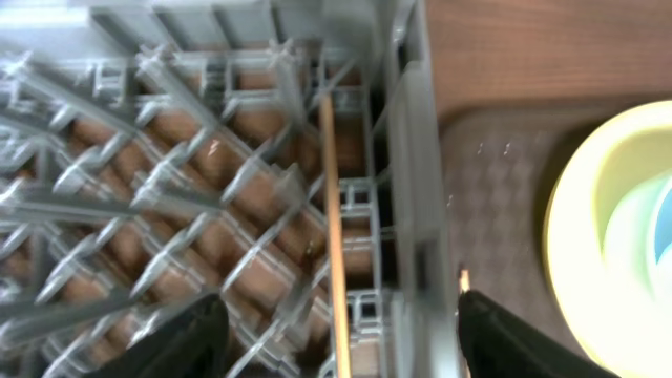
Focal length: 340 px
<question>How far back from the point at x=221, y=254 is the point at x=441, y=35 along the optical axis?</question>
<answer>34mm.</answer>
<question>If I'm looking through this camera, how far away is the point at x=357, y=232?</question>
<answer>208mm.</answer>
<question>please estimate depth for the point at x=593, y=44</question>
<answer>246mm.</answer>
